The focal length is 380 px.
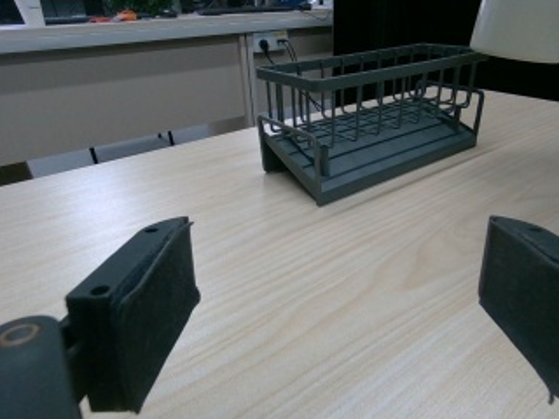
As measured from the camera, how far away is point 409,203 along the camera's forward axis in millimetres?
315

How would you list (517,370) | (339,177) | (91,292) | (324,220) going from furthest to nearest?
(339,177) > (324,220) > (517,370) > (91,292)

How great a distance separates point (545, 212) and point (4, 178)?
6.361 feet

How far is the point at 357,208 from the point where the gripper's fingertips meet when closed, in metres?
0.207

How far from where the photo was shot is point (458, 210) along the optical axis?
0.300 meters

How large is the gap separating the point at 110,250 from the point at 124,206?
2.74 inches

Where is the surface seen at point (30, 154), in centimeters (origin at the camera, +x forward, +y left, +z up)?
(143.8, 90.8, 20.1)

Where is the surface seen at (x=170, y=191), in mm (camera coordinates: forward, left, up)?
(368, 103, 17)

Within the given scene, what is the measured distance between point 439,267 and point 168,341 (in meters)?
0.202

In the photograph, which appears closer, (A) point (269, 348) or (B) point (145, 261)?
(B) point (145, 261)

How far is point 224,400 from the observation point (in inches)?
6.73

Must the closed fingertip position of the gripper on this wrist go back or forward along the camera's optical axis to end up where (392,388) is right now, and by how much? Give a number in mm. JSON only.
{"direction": "forward", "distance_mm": 57}

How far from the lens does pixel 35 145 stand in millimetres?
1432

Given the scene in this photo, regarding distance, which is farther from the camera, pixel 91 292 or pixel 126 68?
pixel 126 68

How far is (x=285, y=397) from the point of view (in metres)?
0.170

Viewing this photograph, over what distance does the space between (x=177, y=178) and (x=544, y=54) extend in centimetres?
34.6

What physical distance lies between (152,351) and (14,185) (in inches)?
16.08

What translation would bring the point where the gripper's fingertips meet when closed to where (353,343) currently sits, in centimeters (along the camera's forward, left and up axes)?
(8.1, -2.0, -6.3)

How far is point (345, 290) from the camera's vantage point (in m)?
0.228

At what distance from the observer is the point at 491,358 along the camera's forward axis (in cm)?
17.7

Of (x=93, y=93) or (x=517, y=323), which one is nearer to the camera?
(x=517, y=323)

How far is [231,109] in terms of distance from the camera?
175.1cm

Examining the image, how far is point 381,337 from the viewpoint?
19.4 centimetres

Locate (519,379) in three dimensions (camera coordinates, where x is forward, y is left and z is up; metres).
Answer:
(0.166, -0.111, -0.079)

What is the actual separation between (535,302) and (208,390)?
0.483 feet

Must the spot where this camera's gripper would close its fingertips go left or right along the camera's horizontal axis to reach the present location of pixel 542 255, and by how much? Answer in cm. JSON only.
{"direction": "right", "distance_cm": 3.5}

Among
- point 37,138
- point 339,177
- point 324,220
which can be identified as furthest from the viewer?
point 37,138
